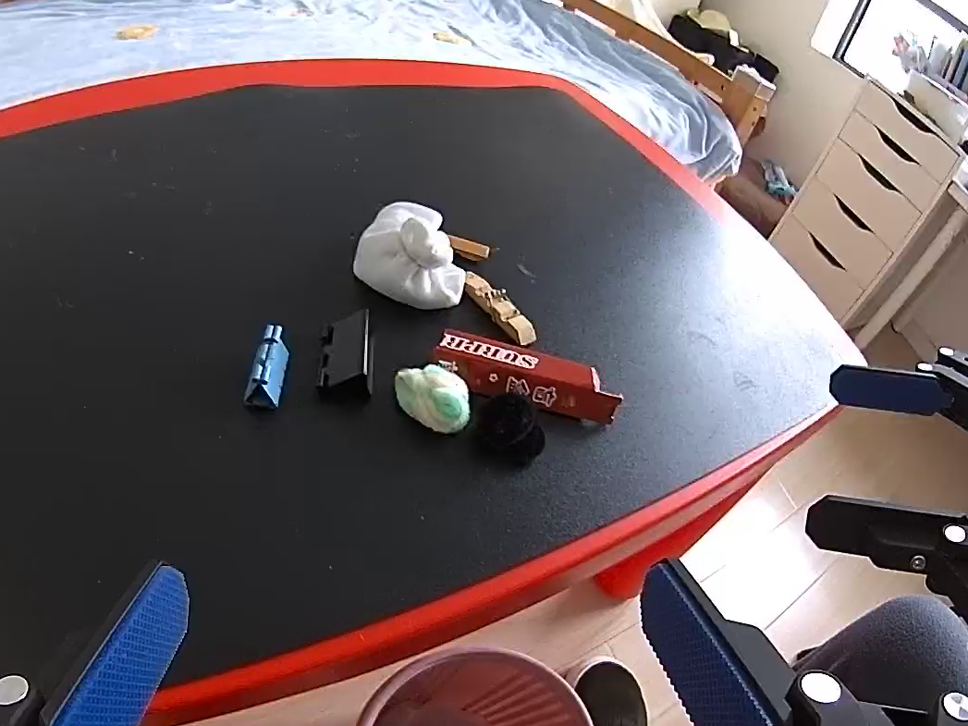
Question: Project the centers of the blue clip at [267, 366] and the green wad at [432, 399] onto the image's horizontal axis. Which end of the resulting interval, right or left, comes from the green wad at [432, 399]?
Answer: Right.

Question: If you subtract the horizontal image position of the blue clip at [267, 366] from that of the green wad at [432, 399], measured from the left edge, is the result positive?
Answer: Yes.

Question: Sweeping the black clip at [346, 354] closer to the black ball at [510, 428]: fingers go on which side of the black clip at [346, 354], right or left, in the camera view?
Answer: Left.

Question: Suppose the black clip at [346, 354] and the black ball at [510, 428] switched positions. On which side of the black clip at [346, 354] would the black ball at [510, 428] then be, right or left?
Answer: Left.

